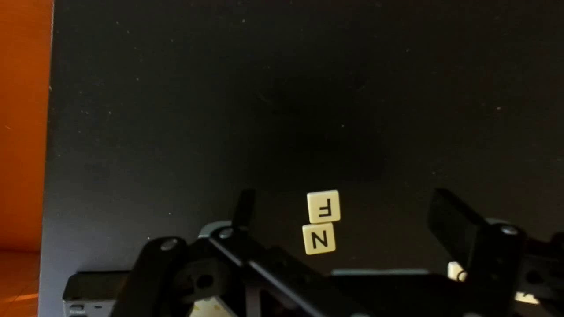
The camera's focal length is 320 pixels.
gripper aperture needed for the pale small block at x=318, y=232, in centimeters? Just about 1.9 centimeters.
